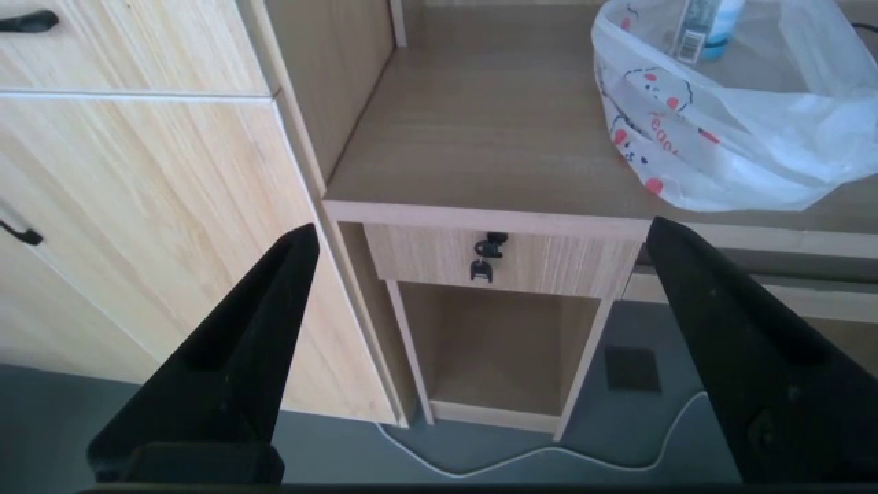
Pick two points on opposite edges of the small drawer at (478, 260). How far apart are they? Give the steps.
True size ≈ 28.7 cm
Edge pixels: (372, 253), (630, 270)
Size in the image = √((630 − 372)² + (270 − 253)²) = 259 px
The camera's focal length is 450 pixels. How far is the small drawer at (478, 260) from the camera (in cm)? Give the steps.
Depth = focal length × true size ÷ size in the image = 450 × 28.7 ÷ 259 = 49.9 cm
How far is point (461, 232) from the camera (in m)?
0.470
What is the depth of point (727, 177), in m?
0.359
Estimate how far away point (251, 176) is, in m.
0.438
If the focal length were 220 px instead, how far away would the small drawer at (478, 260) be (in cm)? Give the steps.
Depth = focal length × true size ÷ size in the image = 220 × 28.7 ÷ 259 = 24.4 cm
